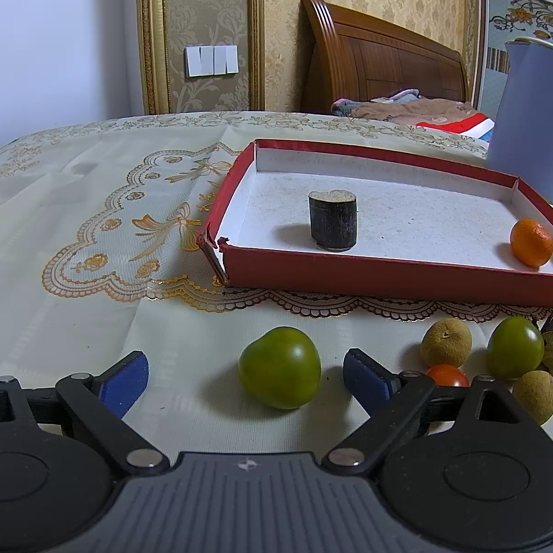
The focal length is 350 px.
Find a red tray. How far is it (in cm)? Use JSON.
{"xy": [434, 222], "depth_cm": 26.6}
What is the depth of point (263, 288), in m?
0.200
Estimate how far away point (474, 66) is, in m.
2.065
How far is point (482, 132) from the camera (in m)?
1.257
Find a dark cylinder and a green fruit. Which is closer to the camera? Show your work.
Dark cylinder: at (332, 209), depth ≈ 21.9 cm
Green fruit: at (281, 365), depth ≈ 12.8 cm
Depths: 12.8 < 21.9
Closer to the camera: green fruit
